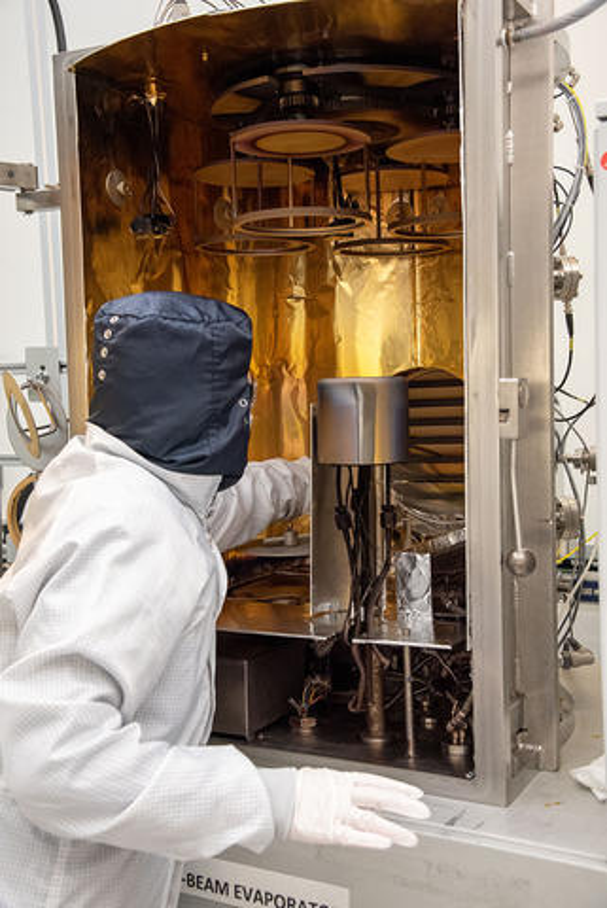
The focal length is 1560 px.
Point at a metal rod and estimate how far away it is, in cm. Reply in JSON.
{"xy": [409, 704], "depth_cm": 267.9}
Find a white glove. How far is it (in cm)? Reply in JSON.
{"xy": [352, 810], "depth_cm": 216.7}
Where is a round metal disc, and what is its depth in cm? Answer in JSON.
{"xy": [299, 139], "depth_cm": 279.1}
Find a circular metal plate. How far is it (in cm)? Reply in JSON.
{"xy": [318, 74], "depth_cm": 280.6}
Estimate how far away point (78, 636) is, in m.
2.121
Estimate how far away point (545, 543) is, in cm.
267.6
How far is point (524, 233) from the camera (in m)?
2.613
